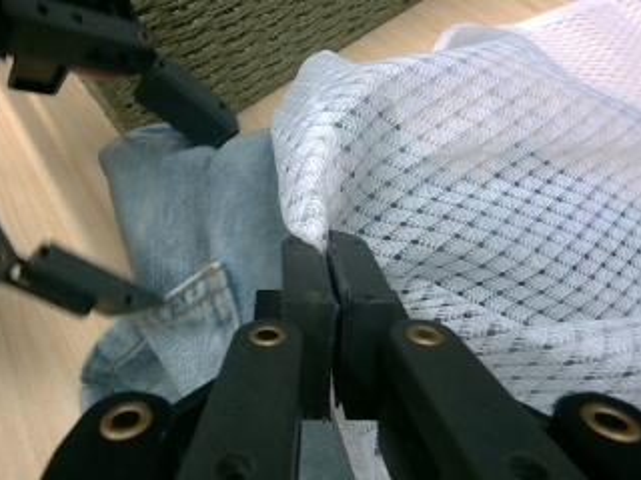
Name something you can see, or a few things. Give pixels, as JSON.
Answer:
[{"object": "white mesh bag", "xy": [499, 201]}]

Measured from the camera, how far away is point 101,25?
14.2cm

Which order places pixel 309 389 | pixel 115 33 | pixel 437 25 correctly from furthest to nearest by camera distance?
pixel 437 25, pixel 115 33, pixel 309 389

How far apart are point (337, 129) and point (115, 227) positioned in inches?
7.77

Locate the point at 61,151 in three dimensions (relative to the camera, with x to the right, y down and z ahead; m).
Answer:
(-0.190, -0.065, 0.301)

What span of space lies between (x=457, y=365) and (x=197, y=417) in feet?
0.131

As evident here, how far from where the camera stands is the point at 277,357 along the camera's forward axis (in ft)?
0.217

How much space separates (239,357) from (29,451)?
21.6 centimetres

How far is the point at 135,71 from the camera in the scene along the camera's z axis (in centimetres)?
16.0

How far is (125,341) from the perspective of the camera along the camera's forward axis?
0.195 metres

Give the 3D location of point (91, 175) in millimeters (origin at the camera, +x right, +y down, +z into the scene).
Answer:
(-160, -46, 290)

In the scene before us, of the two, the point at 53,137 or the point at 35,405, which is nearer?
the point at 35,405

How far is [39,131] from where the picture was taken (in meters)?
0.311

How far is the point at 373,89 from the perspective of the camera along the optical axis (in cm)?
14.8

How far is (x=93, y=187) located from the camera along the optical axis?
28.5 centimetres

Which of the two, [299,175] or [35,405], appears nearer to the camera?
[299,175]

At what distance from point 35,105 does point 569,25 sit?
0.394 m

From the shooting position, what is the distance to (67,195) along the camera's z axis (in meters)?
0.282
